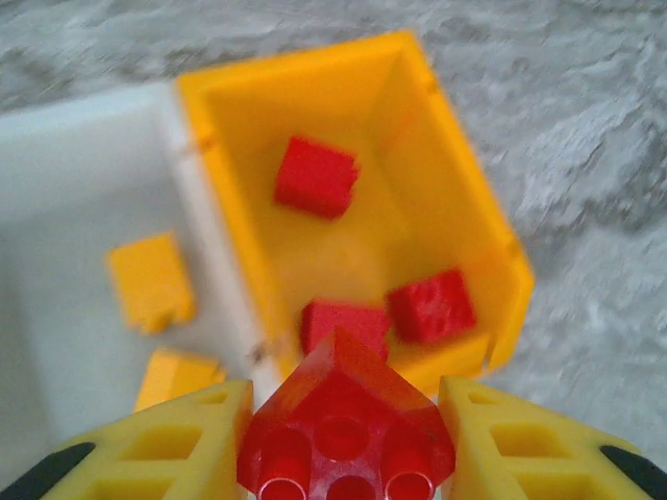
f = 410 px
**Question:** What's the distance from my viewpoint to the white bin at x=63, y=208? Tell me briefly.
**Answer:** Maybe 0.220 meters.

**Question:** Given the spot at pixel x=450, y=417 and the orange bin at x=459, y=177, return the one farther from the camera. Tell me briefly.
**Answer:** The orange bin at x=459, y=177, it's more distant.

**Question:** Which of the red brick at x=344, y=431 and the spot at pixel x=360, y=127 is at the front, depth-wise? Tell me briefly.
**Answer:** The nearer one is the red brick at x=344, y=431.

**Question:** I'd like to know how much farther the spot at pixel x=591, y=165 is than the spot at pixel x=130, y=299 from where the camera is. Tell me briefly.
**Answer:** About 0.112 meters further away.

